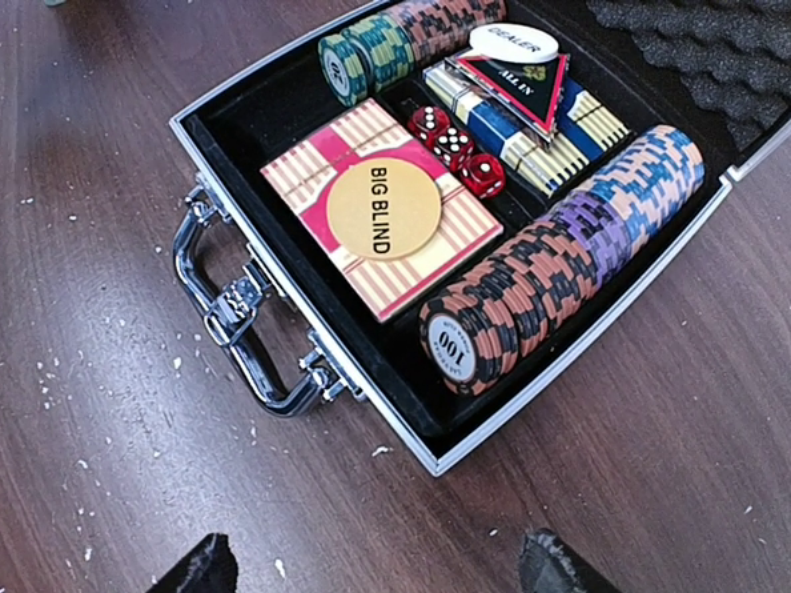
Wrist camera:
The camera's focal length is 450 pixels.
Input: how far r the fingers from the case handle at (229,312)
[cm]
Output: 11.9 centimetres
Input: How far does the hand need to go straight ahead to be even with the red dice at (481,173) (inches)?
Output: 5.7 inches
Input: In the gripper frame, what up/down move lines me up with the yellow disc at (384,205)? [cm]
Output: up: 5.6 centimetres
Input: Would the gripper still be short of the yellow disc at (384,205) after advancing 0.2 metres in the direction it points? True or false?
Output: false
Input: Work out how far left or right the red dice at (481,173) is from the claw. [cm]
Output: right: 4.9 centimetres
